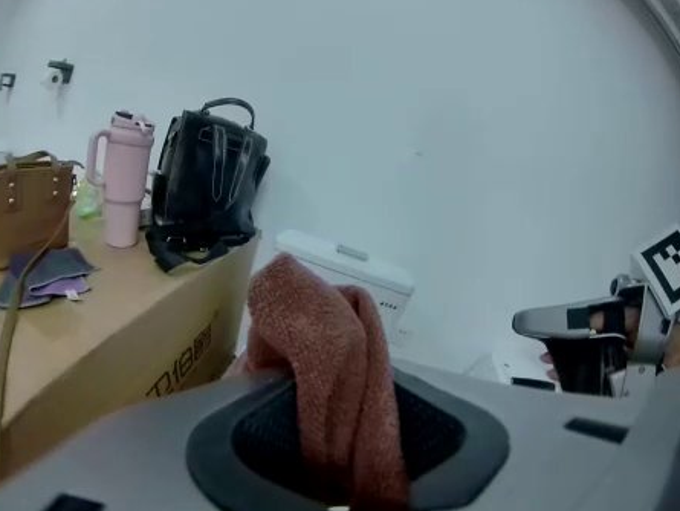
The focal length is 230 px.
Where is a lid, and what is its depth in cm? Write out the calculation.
Position in the image: (306, 247)
Edges: (279, 237), (413, 283)
Size in pixels = sqrt((413 - 279)^2 + (283 - 237)^2) = 142 px
Actual size ≈ 34.1 cm
Depth = focal length * actual size / size in pixels = 230 * 34.1 / 142 = 55.2 cm
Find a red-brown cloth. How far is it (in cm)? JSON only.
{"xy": [317, 328], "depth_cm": 8.3}
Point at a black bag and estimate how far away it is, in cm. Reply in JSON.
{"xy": [214, 159], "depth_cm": 43.4}
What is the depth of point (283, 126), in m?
0.633
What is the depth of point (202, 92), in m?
0.596
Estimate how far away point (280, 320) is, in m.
0.082
